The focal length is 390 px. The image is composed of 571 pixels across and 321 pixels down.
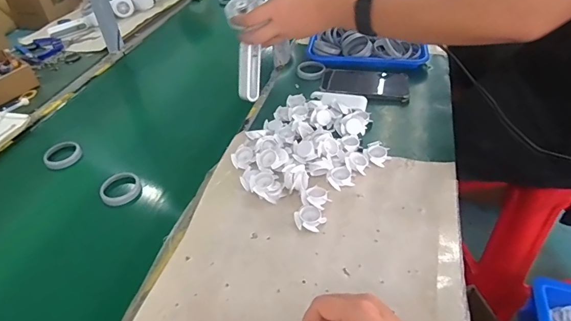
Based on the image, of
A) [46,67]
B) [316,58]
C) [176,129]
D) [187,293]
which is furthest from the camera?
[176,129]

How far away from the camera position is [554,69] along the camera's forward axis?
0.657 meters

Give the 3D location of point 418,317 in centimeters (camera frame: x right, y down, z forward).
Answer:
(13.5, 16.0, 41.7)

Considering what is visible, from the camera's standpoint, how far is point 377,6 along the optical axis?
1.689ft

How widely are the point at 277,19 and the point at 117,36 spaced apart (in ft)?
1.646

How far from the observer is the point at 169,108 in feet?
3.606

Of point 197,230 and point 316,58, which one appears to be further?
point 316,58

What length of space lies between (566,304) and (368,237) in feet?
1.857

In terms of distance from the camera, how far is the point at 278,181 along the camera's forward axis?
1.797 ft

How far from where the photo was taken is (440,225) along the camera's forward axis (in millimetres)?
496

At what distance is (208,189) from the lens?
0.557m

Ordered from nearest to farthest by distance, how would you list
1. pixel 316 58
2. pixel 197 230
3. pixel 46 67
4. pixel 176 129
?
1. pixel 197 230
2. pixel 316 58
3. pixel 46 67
4. pixel 176 129

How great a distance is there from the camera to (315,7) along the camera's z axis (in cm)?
56.3

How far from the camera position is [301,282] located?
17.85 inches

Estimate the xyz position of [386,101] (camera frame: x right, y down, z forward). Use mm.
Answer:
(183, -109, 705)

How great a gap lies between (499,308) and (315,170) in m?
0.709

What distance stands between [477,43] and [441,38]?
44 millimetres

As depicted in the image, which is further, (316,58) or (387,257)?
(316,58)

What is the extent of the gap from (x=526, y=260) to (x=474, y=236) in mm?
456

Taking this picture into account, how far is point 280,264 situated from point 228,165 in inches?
7.18

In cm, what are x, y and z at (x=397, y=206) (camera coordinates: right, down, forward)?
(14.9, 6.0, 53.0)

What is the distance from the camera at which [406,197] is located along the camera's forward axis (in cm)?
53.8
